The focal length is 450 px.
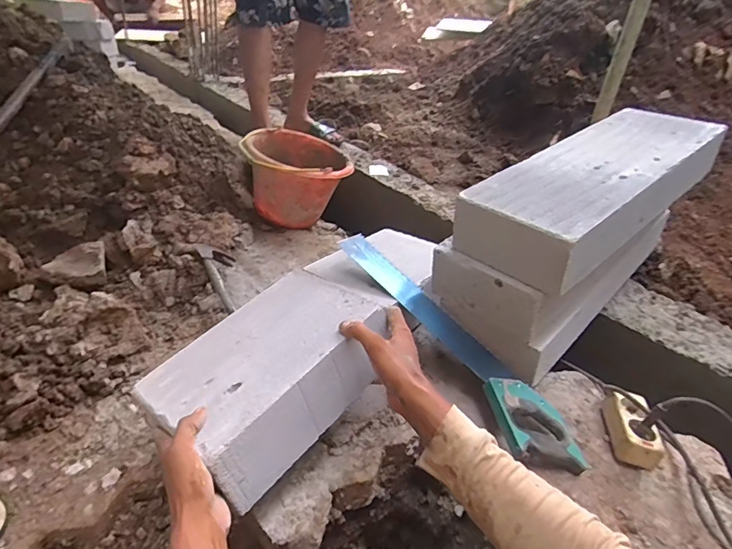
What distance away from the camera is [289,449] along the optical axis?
52.2 cm

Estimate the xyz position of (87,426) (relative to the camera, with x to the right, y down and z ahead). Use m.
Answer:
(-0.401, 0.218, 0.637)

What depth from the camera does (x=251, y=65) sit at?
1.374 meters

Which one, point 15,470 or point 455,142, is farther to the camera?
point 455,142

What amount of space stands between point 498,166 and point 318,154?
2.274ft

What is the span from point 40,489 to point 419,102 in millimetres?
2148

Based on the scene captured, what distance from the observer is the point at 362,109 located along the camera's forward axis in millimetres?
2068

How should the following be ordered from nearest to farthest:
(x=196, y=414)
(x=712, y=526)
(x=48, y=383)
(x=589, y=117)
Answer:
1. (x=196, y=414)
2. (x=712, y=526)
3. (x=48, y=383)
4. (x=589, y=117)

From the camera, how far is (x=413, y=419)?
51.9cm

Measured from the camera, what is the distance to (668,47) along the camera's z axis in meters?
1.874

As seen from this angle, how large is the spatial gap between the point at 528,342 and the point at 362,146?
120.1 cm

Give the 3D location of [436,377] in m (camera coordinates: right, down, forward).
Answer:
(0.122, 0.179, 0.775)

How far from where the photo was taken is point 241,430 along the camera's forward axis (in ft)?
1.538

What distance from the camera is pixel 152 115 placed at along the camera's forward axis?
1.129 m

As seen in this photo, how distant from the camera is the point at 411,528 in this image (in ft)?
2.434

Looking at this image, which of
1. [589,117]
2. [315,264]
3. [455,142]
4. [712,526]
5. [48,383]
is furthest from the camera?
[455,142]

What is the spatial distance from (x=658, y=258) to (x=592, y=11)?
121.3 centimetres

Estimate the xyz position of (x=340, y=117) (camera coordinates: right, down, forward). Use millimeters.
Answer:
(-116, -711, 2019)

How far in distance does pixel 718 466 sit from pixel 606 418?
0.165m

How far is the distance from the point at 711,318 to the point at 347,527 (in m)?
0.837

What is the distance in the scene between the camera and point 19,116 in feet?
3.285

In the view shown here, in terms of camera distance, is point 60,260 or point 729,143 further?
point 729,143

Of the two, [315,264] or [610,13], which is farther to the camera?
[610,13]
